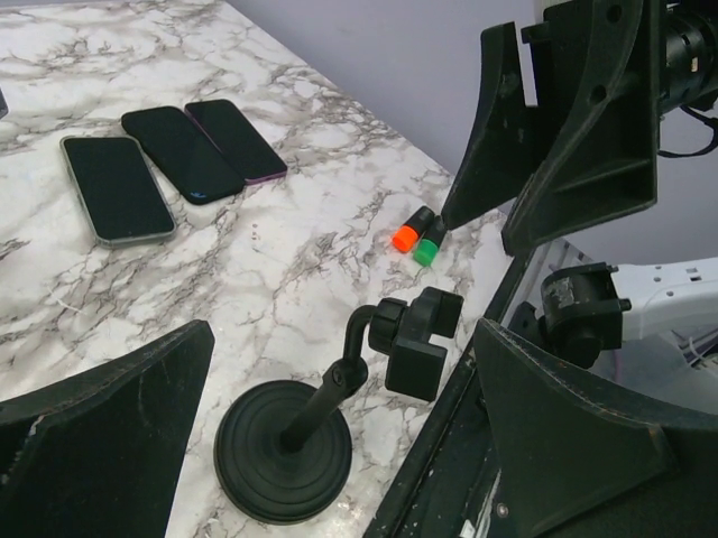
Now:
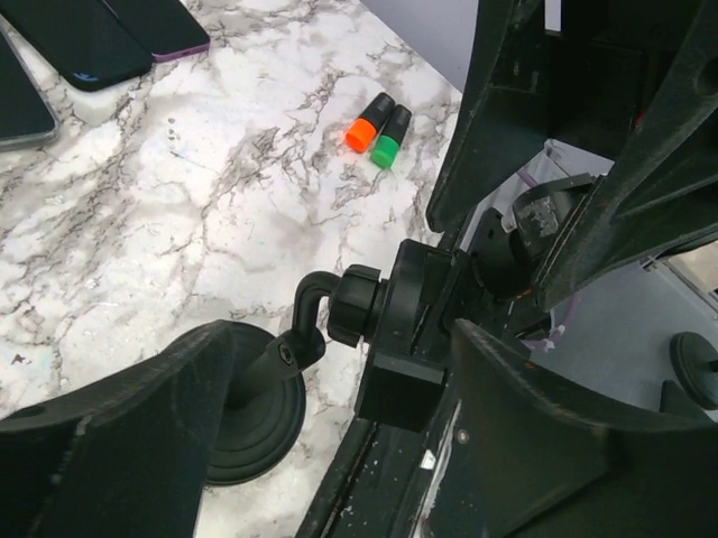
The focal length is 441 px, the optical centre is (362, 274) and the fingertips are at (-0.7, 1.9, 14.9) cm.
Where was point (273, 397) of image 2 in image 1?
[323, 443]
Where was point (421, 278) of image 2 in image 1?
[435, 304]
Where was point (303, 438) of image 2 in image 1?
[348, 491]
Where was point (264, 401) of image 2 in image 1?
[316, 449]
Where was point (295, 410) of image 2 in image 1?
[342, 459]
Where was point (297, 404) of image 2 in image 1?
[344, 453]
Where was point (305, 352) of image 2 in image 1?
[353, 374]
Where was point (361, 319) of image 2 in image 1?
[391, 329]
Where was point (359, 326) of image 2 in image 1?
[390, 334]
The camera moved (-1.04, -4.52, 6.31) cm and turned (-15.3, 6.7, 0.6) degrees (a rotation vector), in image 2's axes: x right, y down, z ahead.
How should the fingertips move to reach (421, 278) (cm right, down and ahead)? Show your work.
In image 1: (435, 304)
Lens distortion: small
With the camera's turn undone = (435, 304) rotated by (15.3, -6.7, -0.6) degrees = (383, 185)
Shift in y = 185 - 278 = -93 px
Pixels from centre = 185 - 274 = -89 px
Depth = (focal length * move down - pixels from centre * move ahead) / shift = (441 * (-4.52) - (-89) * 6.31) / (-93) = (-1993.32 - (-561.59)) / (-93) = -1431.73 / (-93) = 15.4 cm
Right of the camera = (x - centre x) * depth / focal length = (421 - 362) * 15.4 / 441 = 2.1 cm
Down from the camera = (y - centre y) * depth / focal length = (278 - 274) * 15.4 / 441 = 0.1 cm
Offset = (right, down, depth) - fingertips = (2.1, 0.1, 15.4) - (-0.7, 1.9, 14.9) = (2.8, -1.8, 0.5) cm
Would closing now pinch that exact spot? no
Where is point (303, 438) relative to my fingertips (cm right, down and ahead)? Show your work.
In image 1: (348, 491)
Lens distortion: small
With the camera's turn undone = (348, 491) rotated by (15.3, -6.7, -0.6) degrees = (301, 361)
Shift in y = 361 - 438 = -77 px
Pixels from centre = 361 - 274 = 87 px
Depth = (focal length * move down - pixels from centre * move ahead) / shift = (441 * (-4.52) - 87 * 6.31) / (-77) = (-1993.32 - 548.97) / (-77) = -2542.29 / (-77) = 33.0 cm
Right of the camera ≈ -4.5 cm
Down from the camera ≈ 12.4 cm
Offset = (right, down, depth) - fingertips = (-4.5, 12.4, 33.0) - (-0.7, 1.9, 14.9) = (-3.8, 10.5, 18.1) cm
Would closing now pinch that exact spot? no
